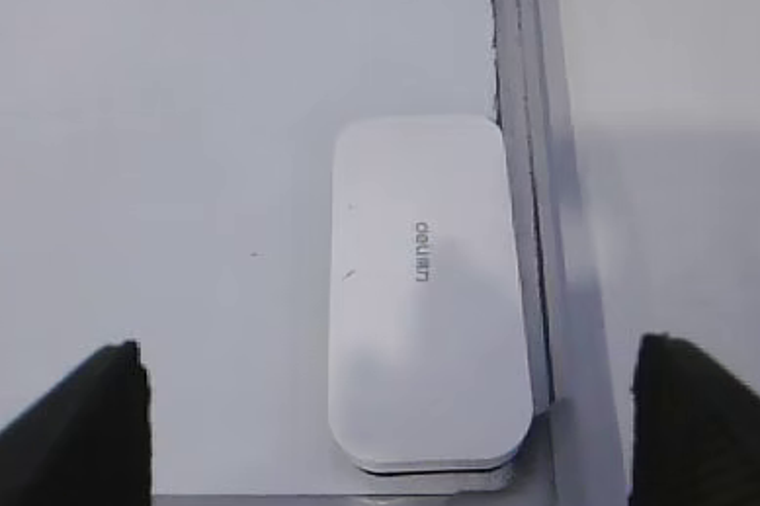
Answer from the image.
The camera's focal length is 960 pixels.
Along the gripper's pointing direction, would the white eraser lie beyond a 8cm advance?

Yes.

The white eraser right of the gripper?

Yes.

